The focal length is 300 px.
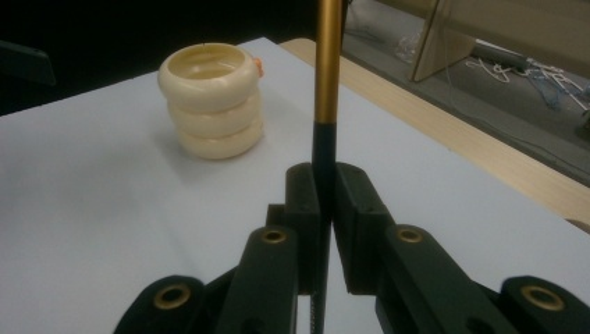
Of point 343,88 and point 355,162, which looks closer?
point 355,162

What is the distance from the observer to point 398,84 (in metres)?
1.72

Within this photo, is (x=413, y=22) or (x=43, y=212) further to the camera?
(x=413, y=22)

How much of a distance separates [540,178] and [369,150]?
205 millimetres

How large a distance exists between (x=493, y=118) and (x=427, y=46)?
1.626ft

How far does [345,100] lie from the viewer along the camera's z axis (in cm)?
43.4

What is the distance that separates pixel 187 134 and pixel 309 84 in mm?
213

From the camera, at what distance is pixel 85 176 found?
0.32 m

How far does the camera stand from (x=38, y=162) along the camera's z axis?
0.34m

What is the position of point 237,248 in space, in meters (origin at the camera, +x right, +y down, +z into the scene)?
(-0.051, 0.073, 0.271)

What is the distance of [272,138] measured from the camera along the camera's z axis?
37.3cm

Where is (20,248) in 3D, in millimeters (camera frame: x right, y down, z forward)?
(-242, 72, 265)

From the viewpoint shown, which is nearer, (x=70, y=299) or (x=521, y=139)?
(x=70, y=299)

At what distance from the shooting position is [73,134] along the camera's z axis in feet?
1.21

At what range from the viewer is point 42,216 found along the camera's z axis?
28.8 centimetres

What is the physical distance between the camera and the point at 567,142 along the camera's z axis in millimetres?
1392

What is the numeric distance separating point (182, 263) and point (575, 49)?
153.4cm
